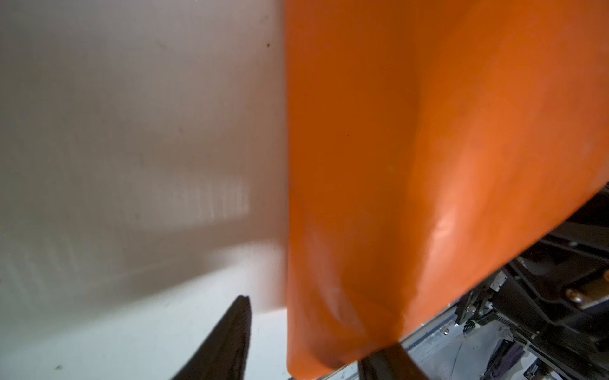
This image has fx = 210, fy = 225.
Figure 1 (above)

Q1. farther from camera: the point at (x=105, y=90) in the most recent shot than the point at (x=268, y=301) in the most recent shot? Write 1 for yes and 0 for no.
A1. 0

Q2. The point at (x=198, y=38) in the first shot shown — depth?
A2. 7.5 centimeters

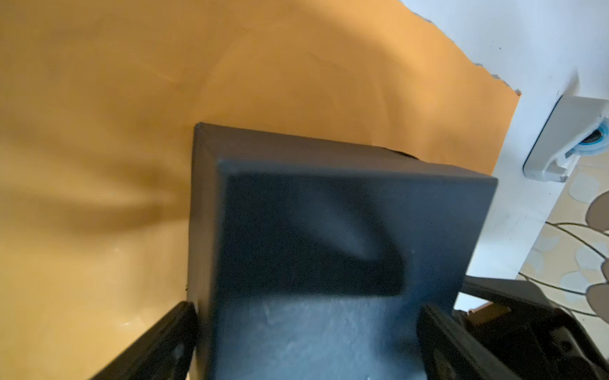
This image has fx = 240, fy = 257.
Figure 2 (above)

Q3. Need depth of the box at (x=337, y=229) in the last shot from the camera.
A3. 8.5 centimeters

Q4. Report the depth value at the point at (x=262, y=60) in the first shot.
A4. 8.8 centimeters

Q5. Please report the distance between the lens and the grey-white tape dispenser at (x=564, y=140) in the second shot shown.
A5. 32.9 centimeters

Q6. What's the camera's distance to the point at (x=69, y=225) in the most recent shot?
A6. 10.5 centimeters

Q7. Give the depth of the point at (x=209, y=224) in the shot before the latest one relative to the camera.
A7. 10.1 centimeters

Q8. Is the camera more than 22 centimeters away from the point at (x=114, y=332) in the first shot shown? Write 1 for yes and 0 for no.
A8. 0

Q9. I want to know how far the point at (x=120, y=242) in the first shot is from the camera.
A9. 8.6 centimeters

